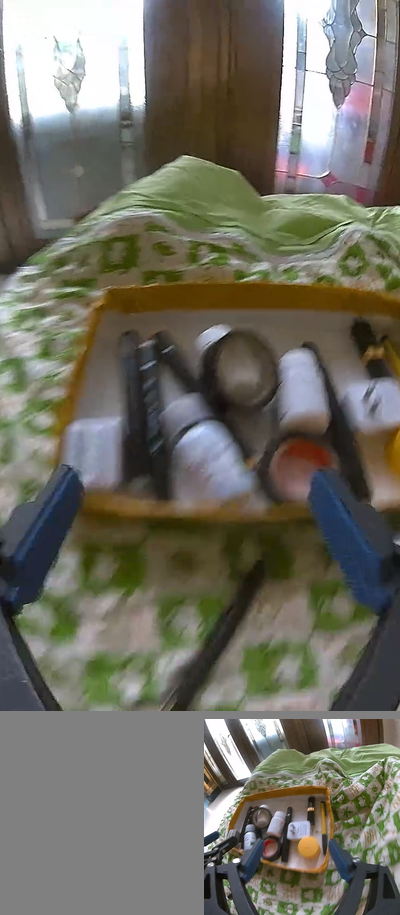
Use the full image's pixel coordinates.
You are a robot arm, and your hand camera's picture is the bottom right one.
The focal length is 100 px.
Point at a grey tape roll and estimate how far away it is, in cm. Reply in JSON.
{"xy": [261, 818], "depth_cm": 26.3}
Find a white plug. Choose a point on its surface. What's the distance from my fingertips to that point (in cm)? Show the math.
Where the fingertips would meet: at (297, 840), depth ≈ 12.9 cm
White plug: at (298, 830), depth ≈ 21.1 cm
Forward = object depth - fingertip depth = 21.1 - 12.9 = 8.2 cm
Right of the fingertips ≈ 0.3 cm
Down from the fingertips ≈ 0.1 cm
Distance = √(forward² + right² + down²) = √(8.2² + 0.3² + 0.1²) = 8.2 cm
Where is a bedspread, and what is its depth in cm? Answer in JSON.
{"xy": [379, 817], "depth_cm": 15.2}
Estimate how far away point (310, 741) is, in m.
0.81
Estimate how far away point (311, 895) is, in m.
0.14
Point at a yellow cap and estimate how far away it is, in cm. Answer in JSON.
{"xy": [308, 847], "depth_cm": 17.5}
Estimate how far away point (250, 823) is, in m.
0.29
